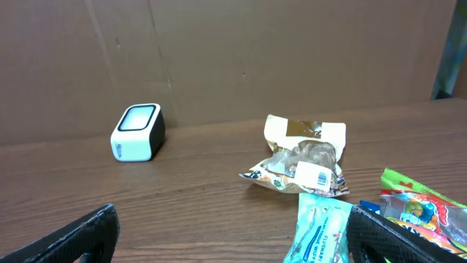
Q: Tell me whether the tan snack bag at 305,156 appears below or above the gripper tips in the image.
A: above
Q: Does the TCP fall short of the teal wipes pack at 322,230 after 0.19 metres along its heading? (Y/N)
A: N
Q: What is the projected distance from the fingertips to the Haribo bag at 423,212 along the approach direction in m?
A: 0.123
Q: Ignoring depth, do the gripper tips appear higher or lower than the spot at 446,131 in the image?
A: lower
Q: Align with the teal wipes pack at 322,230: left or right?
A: right
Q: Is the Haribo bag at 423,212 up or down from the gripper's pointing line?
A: down
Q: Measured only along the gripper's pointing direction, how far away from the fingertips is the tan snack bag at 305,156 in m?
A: 0.267
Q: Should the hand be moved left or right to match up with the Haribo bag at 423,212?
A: right
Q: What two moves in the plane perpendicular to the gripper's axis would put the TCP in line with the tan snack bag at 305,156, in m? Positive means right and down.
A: 0.121, 0.131
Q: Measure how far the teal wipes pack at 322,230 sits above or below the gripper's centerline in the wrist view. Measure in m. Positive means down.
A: 0.133
